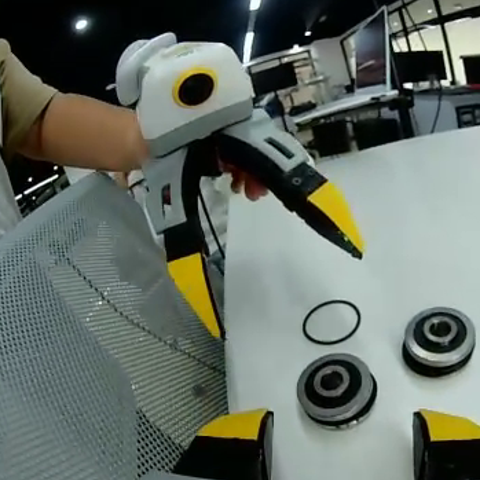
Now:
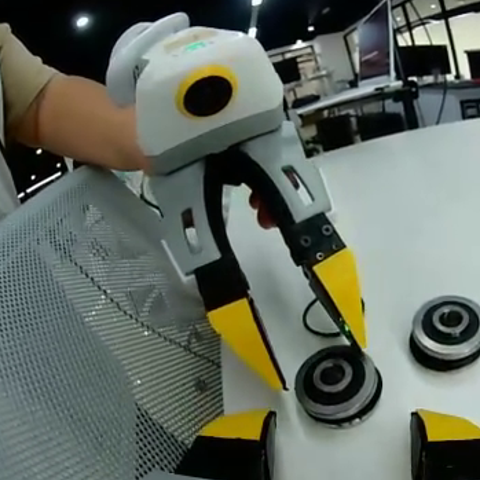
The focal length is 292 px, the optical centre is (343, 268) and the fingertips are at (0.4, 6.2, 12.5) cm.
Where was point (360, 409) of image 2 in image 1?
[357, 411]
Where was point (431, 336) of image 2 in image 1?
[422, 345]
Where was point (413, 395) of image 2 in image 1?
[406, 399]
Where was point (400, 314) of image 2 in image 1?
[393, 324]
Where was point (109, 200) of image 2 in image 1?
[115, 212]
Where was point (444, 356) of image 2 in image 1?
[434, 364]
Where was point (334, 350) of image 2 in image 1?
[333, 357]
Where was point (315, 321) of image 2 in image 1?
[314, 329]
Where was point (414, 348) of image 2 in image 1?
[407, 356]
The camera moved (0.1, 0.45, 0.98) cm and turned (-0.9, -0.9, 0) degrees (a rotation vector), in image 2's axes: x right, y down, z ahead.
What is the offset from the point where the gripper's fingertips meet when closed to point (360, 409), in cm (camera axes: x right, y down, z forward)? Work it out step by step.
Same point in image 1: (357, 411)
Lens distortion: too large to triangulate
Depth by eye ≈ 12.4 cm
Right of the camera ≈ 0.8 cm
Down from the camera ≈ 6.5 cm
Offset = (right, down, depth) - fingertips = (0.8, 6.5, 12.4) - (0.4, 6.2, 12.5) = (0.4, 0.3, -0.1) cm
Would closing now pinch that exact spot? yes
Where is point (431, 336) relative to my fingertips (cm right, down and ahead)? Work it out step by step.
Same point in image 1: (422, 345)
Lens distortion: small
Corrected for the turn = (422, 345) rotated by (0.9, 0.9, 0) degrees = (427, 340)
Parallax in x = 427 - 431 = -4 px, too small to triangulate
Depth by eye ≈ 14.3 cm
Right of the camera ≈ 4.6 cm
Down from the camera ≈ 3.5 cm
Offset = (right, down, depth) - fingertips = (4.6, 3.5, 14.3) - (0.4, 6.2, 12.5) = (4.2, -2.7, 1.8) cm
Would closing now pinch that exact spot? no
